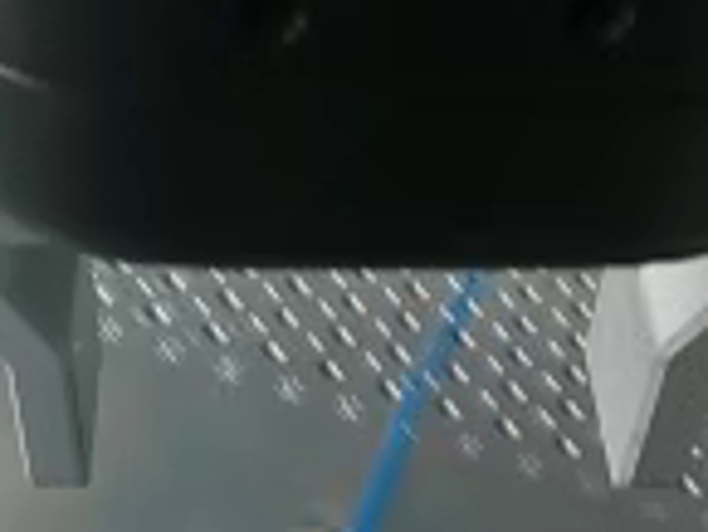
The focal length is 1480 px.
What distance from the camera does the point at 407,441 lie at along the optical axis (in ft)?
1.510

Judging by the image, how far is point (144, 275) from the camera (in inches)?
19.36

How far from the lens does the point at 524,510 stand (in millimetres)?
448

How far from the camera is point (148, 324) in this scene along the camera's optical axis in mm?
473

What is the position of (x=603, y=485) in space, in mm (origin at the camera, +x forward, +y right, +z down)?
(468, 78, 69)

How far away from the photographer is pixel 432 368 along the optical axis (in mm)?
493

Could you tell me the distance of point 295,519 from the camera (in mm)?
419

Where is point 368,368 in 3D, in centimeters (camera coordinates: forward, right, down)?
(48.4, 0.5, 3.3)

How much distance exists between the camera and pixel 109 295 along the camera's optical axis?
479 mm

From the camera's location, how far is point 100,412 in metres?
0.432

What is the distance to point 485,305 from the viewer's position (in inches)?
20.95
